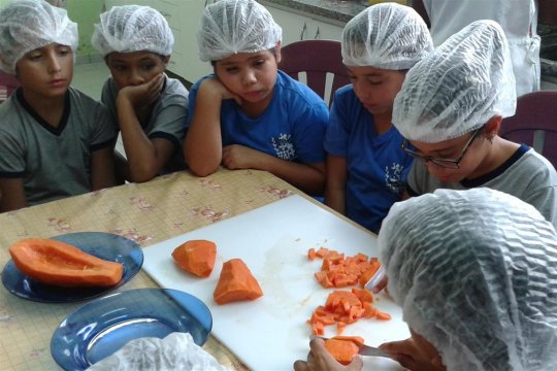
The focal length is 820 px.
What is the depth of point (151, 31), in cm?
194.8
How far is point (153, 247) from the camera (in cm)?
151.7
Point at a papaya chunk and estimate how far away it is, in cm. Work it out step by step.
Location: (63, 264)
Endpoints: (9, 251), (121, 277)
Size in the image = √((121 - 9)² + (277 - 251)²) = 115 px
Actual size ≈ 19.4 cm
Depth = focal length × actual size / size in the image = 820 × 19.4 / 115 = 138.3 cm
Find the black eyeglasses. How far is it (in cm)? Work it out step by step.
Location: (439, 160)
Endpoints: (404, 152), (471, 144)
Size in the image = √((471 - 404)² + (152 - 144)²) = 67 px
Actual size ≈ 12.0 cm
Depth = focal length × actual size / size in the image = 820 × 12.0 / 67 = 146.9 cm
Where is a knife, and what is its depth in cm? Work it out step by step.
Location: (366, 349)
Endpoints: (313, 336), (393, 359)
Size in the image = √((393 - 313)² + (359 - 336)²) = 83 px
Actual size ≈ 12.8 cm
Depth = focal length × actual size / size in the image = 820 × 12.8 / 83 = 126.5 cm
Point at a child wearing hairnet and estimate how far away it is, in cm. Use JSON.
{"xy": [470, 124], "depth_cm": 142.0}
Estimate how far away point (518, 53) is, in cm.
211.5
